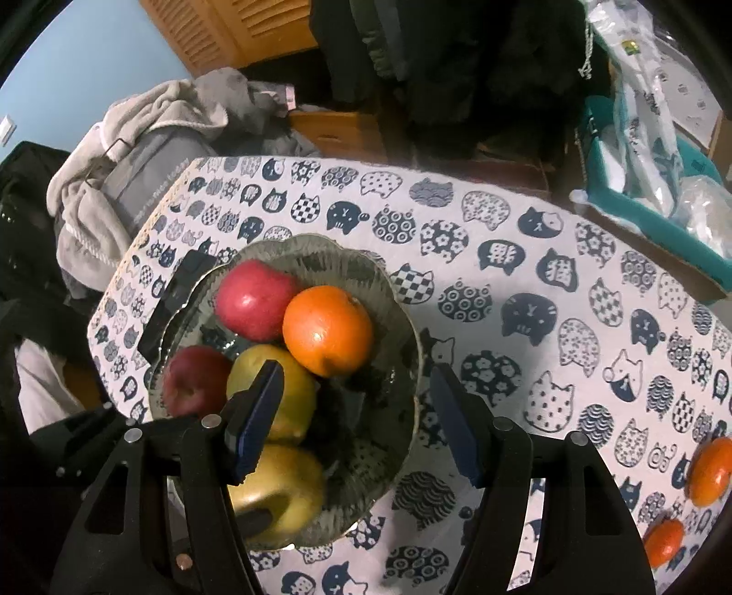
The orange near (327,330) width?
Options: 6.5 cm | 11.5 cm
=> 6.5 cm
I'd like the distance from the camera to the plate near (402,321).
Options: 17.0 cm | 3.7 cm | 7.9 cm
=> 17.0 cm
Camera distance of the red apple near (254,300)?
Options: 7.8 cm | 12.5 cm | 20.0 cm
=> 20.0 cm
